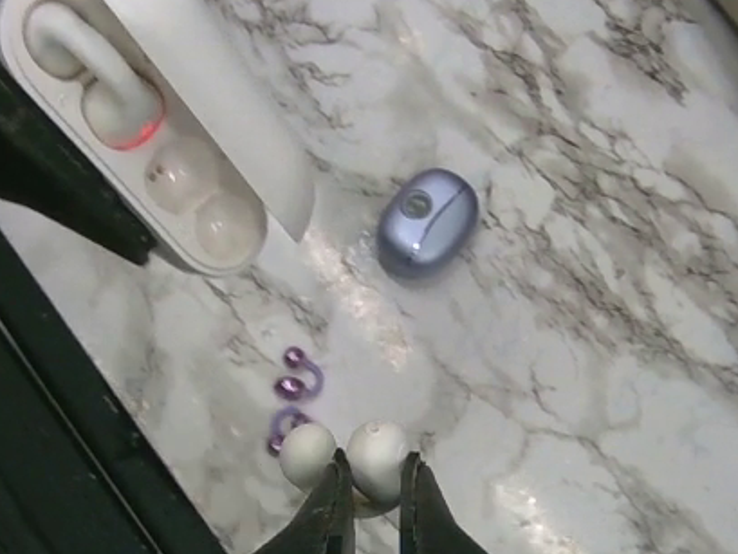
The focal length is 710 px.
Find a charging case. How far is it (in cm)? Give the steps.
Pixel: (222, 120)
Opposite edges: (94, 163), (230, 47)
Size in pixels = sqrt((230 - 94)^2 + (163 - 47)^2) = 179 px
Actual size: about 3.5 cm
Distance from the camera = focal length * actual size / size in pixels = 710 * 3.5 / 179 = 13.9 cm
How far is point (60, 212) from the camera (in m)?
0.149
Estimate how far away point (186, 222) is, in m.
0.150
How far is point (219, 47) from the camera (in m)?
0.128
